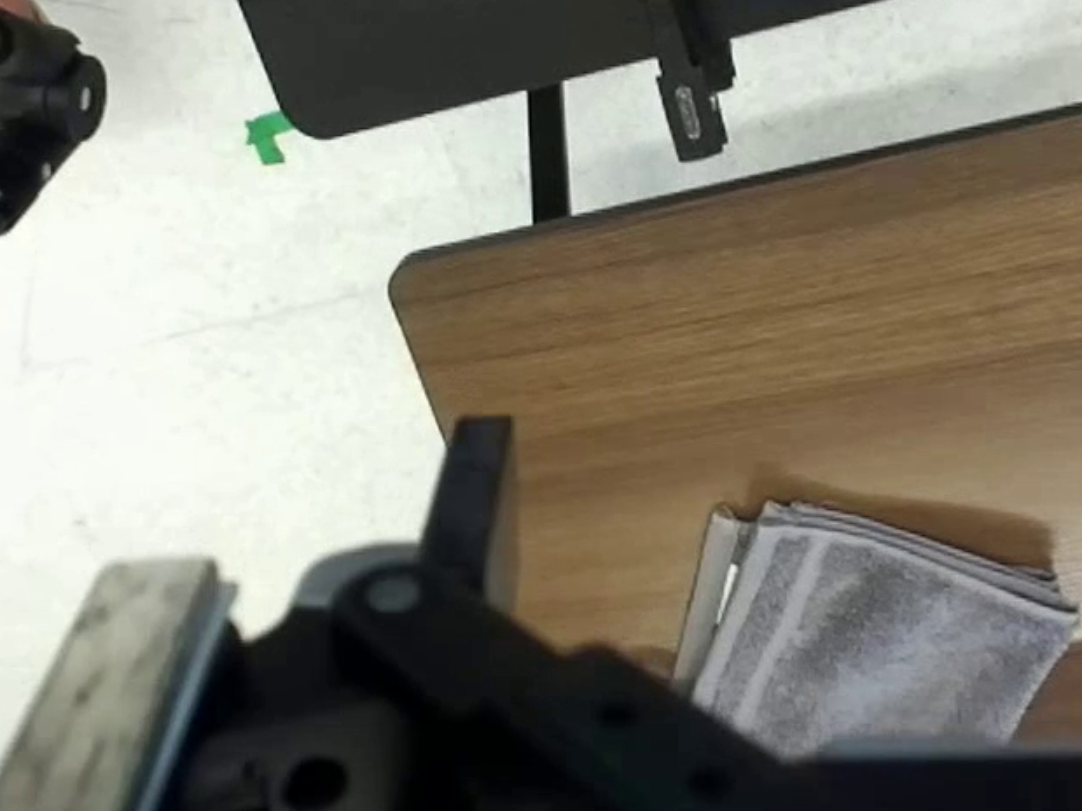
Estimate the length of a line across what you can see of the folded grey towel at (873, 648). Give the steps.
True size ≈ 18.3 cm
Edge pixels: (690, 603), (1035, 689)
Apparent size = √((1035 - 690)² + (689 - 603)²) = 356 px
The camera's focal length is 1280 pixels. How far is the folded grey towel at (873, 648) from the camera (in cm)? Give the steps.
Distance = focal length · true size / apparent size = 1280 · 18.3 / 356 = 65.8 cm
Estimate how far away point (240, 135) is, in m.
1.348
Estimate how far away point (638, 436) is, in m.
0.643
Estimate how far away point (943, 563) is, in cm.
63.6
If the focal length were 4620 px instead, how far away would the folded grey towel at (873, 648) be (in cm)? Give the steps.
Distance = focal length · true size / apparent size = 4620 · 18.3 / 356 = 237.5 cm
